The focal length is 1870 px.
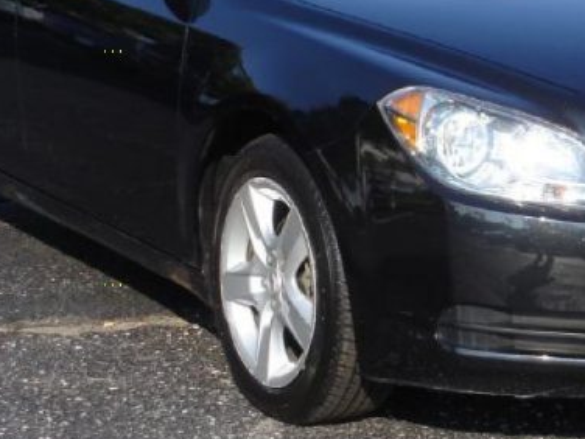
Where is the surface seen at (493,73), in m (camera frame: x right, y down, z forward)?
(0.46, -0.33, 4.25)

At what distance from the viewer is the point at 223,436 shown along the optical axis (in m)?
4.60

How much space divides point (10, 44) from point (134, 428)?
177 centimetres

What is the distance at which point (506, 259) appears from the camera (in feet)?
13.3

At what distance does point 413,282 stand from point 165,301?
1885mm

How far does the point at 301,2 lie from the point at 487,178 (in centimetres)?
90

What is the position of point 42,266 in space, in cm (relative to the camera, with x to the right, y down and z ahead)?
(-85, 16, 645)

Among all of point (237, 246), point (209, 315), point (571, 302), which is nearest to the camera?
point (571, 302)

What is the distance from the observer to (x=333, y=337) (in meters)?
4.38

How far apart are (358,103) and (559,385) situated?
0.79 m

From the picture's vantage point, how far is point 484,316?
4.12 metres

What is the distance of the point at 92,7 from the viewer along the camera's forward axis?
5455 mm

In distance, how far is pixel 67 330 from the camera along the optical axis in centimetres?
561

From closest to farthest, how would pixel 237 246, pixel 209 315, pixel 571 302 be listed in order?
1. pixel 571 302
2. pixel 237 246
3. pixel 209 315

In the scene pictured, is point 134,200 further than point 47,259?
No

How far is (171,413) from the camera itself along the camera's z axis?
4796 millimetres

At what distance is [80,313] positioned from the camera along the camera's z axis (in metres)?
5.81

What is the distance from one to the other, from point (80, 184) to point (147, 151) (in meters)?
0.51

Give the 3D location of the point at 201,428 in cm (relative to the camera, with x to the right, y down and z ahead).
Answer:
(-22, 52, 467)

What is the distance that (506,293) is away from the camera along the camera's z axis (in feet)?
13.4

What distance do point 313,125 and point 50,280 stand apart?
2058 millimetres

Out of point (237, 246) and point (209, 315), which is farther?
point (209, 315)
